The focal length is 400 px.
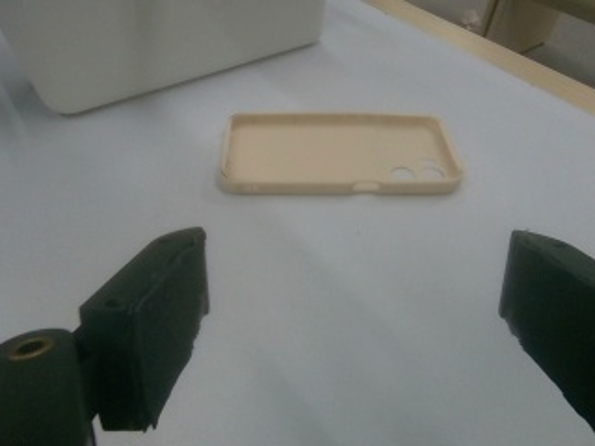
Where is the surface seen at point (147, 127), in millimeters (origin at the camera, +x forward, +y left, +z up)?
(314, 114, 73)

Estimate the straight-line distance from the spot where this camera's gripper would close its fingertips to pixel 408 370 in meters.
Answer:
0.11

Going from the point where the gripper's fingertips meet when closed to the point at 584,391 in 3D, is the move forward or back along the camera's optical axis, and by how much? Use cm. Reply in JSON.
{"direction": "back", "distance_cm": 4.1}

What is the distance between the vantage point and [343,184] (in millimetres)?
269

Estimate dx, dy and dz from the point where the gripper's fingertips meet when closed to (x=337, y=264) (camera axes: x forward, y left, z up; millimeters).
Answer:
(122, -9, -16)

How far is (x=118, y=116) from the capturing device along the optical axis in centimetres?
32.2

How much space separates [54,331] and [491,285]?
220 millimetres

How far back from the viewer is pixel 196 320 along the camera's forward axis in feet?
0.30

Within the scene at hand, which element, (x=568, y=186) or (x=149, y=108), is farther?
(x=149, y=108)

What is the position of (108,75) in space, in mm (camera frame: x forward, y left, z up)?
(311, 142, 112)

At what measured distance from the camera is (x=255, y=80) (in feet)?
1.19

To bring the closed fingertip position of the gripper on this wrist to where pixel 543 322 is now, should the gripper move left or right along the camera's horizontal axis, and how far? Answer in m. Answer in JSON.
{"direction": "right", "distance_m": 0.037}

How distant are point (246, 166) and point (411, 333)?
159 mm

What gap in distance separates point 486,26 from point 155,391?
200.3cm

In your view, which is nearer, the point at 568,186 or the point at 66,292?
the point at 66,292

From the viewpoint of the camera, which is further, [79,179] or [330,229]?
[79,179]

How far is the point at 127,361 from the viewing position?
0.07 m

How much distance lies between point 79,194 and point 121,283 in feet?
0.74

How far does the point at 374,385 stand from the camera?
18.8 centimetres

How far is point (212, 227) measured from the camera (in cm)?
25.0

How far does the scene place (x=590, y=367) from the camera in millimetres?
69

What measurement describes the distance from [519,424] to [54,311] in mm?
232

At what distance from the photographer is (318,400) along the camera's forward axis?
0.18 metres

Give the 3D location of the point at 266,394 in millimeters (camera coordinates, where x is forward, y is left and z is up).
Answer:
(185, 14, -79)

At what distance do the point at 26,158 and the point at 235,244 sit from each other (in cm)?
16.7

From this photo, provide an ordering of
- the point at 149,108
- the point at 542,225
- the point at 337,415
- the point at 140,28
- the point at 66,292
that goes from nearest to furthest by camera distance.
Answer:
1. the point at 337,415
2. the point at 66,292
3. the point at 542,225
4. the point at 140,28
5. the point at 149,108

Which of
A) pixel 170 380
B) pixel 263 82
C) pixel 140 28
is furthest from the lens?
pixel 263 82
